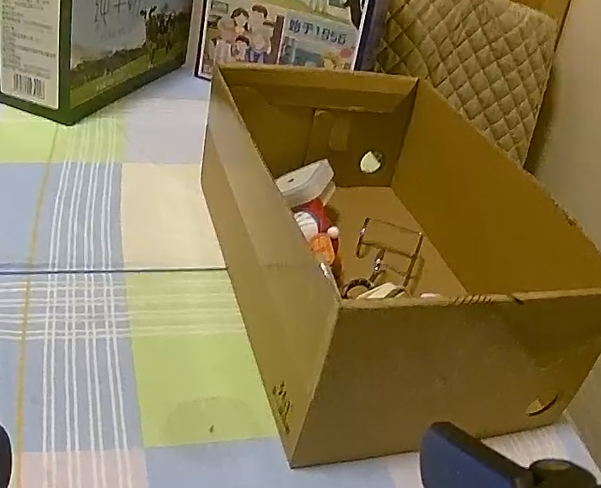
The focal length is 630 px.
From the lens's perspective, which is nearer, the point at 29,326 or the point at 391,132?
the point at 29,326

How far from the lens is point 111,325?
17.24 inches

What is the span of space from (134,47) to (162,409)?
0.512 meters

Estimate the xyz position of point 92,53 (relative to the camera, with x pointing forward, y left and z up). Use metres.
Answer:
(0.660, 0.229, 0.217)

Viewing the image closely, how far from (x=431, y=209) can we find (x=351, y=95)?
135 mm

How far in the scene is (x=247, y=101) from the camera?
0.577 meters

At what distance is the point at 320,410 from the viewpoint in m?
0.338

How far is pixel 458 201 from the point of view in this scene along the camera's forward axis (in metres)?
0.569

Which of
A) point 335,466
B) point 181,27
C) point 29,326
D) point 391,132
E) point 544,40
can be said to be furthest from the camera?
point 544,40

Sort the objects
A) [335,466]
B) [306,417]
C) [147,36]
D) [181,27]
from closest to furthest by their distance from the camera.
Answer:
[306,417]
[335,466]
[147,36]
[181,27]

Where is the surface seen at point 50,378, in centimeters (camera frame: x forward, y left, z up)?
(38.3, 16.2, -8.8)

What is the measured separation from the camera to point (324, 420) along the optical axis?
34.5cm

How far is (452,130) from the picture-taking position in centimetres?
57.1

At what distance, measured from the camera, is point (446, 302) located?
31.4cm

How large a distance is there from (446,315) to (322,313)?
65mm

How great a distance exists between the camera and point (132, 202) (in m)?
0.572

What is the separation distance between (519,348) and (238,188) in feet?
0.764

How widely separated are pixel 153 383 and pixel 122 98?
0.466 m

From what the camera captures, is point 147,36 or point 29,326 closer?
point 29,326

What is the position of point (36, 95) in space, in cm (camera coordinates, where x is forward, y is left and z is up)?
(66.5, 29.7, 17.4)

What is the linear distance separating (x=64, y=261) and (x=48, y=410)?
15.5cm

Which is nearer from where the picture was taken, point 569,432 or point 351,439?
point 351,439

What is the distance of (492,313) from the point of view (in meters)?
0.330
